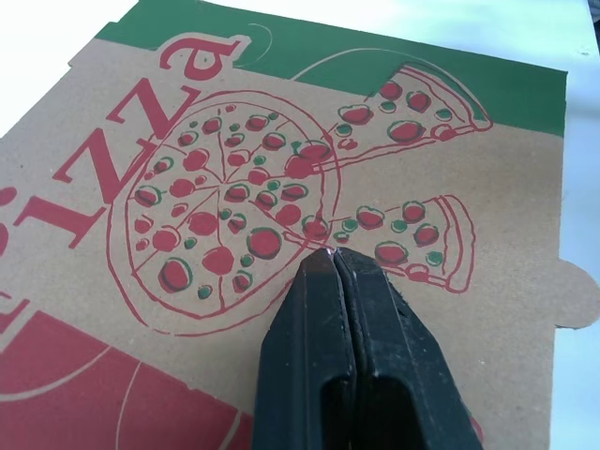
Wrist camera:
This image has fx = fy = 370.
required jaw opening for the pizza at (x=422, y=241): 36 millimetres
